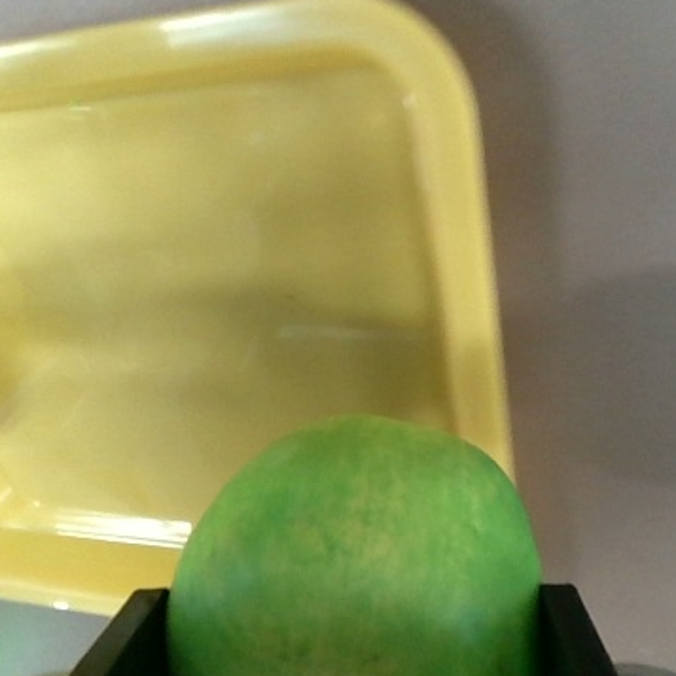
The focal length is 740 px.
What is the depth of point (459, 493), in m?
0.141
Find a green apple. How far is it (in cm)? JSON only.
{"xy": [355, 595], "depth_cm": 12.3}
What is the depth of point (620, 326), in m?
0.243
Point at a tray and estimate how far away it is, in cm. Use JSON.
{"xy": [192, 235], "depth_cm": 26.6}
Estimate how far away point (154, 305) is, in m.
0.288
